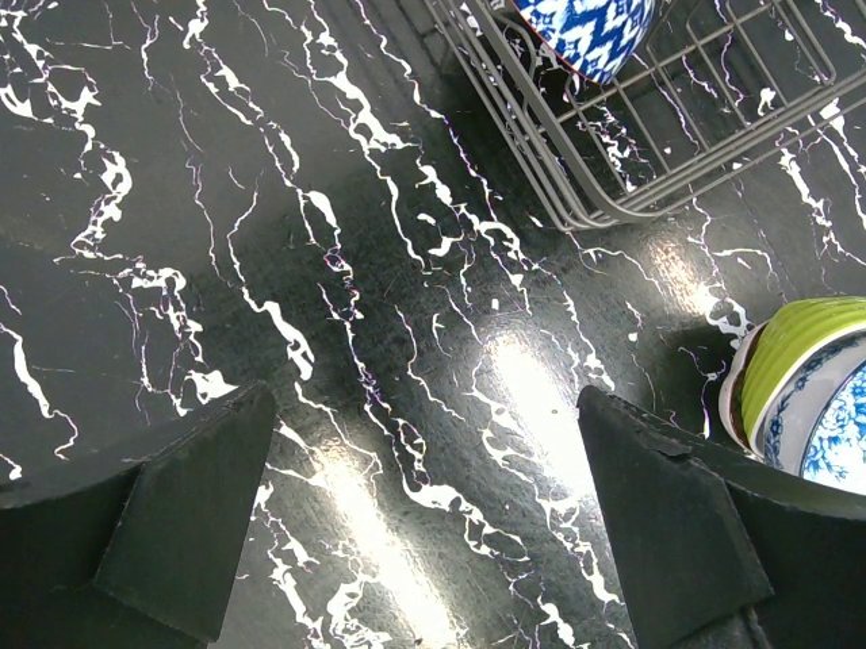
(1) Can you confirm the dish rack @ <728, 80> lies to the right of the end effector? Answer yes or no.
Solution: Yes.
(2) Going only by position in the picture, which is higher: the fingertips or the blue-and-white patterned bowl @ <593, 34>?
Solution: The blue-and-white patterned bowl @ <593, 34>.
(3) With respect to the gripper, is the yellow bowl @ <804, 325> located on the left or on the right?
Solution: right
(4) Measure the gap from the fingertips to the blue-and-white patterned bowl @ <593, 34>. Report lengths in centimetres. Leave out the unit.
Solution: 20.6
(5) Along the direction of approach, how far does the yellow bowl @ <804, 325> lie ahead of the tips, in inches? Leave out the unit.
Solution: 3.4
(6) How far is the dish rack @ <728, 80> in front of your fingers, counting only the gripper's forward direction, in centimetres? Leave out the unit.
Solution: 27.6
